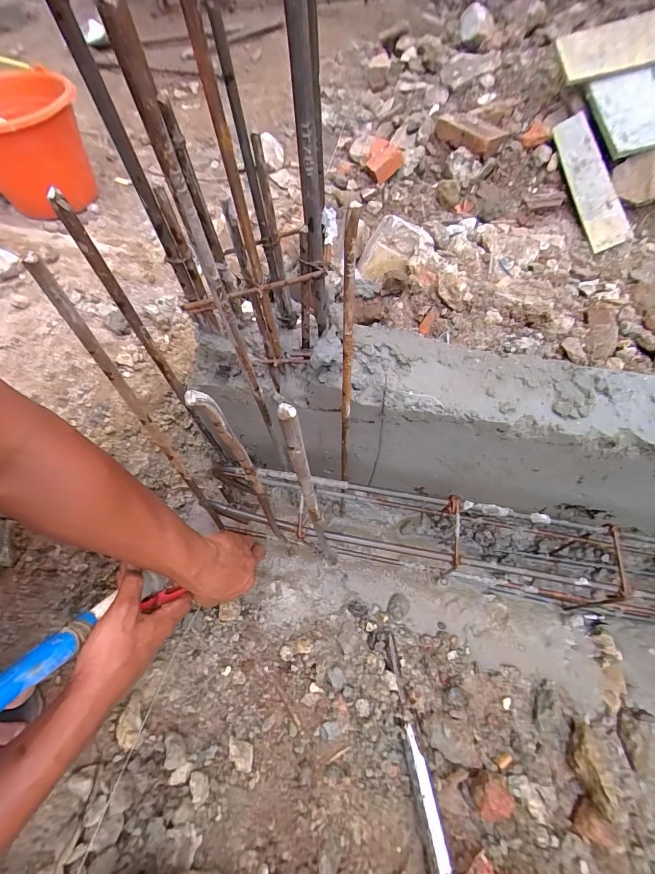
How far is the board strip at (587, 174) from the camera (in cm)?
82.0
